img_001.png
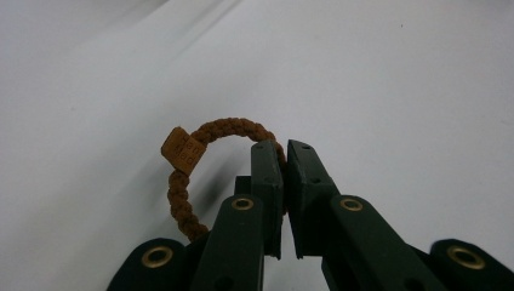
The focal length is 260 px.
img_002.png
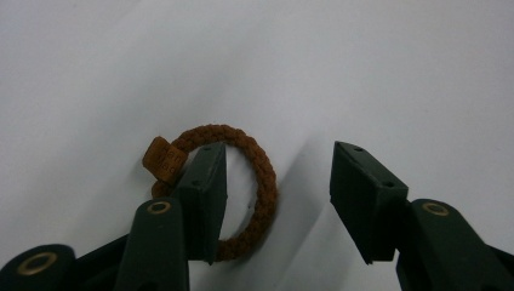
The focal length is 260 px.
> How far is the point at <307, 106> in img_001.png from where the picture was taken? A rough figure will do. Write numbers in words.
seventeen centimetres
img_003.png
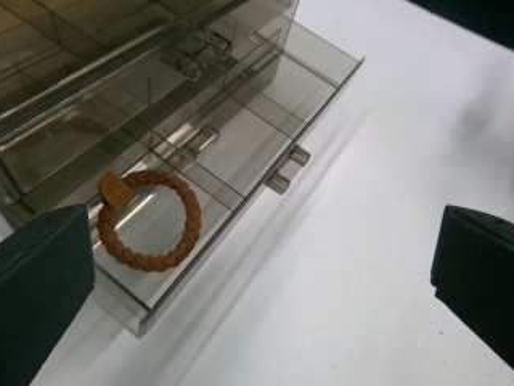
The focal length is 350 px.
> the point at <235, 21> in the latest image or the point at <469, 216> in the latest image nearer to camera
the point at <469, 216> in the latest image
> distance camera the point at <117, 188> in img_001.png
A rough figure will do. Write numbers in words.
fourteen centimetres
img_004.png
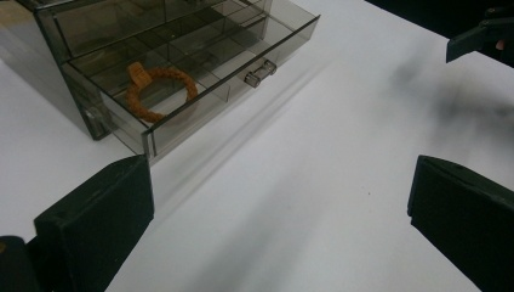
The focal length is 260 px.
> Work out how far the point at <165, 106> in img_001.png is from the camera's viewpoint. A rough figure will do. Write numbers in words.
sixteen centimetres
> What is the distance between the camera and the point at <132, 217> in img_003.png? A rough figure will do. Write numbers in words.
twenty-one centimetres
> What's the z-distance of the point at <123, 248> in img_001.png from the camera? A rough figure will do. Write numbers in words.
thirteen centimetres
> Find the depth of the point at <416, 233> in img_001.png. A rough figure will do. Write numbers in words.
fifteen centimetres
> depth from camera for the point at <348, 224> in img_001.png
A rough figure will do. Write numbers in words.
six centimetres
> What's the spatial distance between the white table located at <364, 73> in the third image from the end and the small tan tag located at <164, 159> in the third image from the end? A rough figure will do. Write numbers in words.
eleven centimetres
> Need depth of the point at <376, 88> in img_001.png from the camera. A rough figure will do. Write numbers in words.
eighteen centimetres
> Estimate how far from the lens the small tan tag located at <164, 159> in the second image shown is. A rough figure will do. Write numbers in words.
eleven centimetres
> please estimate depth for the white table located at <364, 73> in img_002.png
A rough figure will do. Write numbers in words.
fourteen centimetres
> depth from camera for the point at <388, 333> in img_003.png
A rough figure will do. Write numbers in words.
twenty-one centimetres
